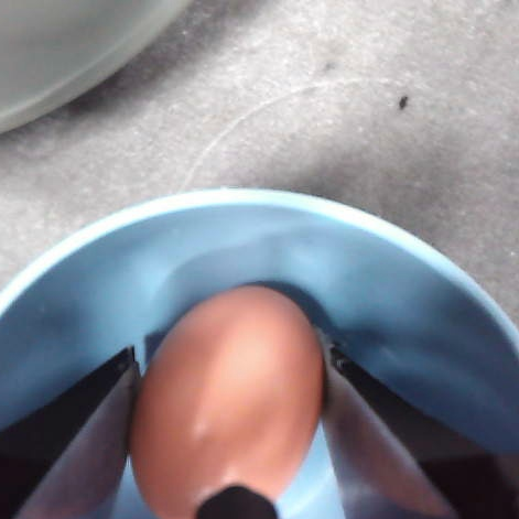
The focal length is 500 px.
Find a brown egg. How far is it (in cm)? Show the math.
Pixel: (228, 404)
Edges: (148, 371), (307, 450)
Apparent size = sqrt((307 - 148)^2 + (450 - 371)^2) = 178 px
True size ≈ 3.9 cm
Depth = focal length * true size / apparent size = 500 * 3.9 / 178 = 11.0 cm
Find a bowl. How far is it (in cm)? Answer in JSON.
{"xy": [108, 289], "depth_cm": 10.9}
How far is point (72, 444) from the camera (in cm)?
8.5
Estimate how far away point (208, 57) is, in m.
0.152
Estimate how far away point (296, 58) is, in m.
0.151
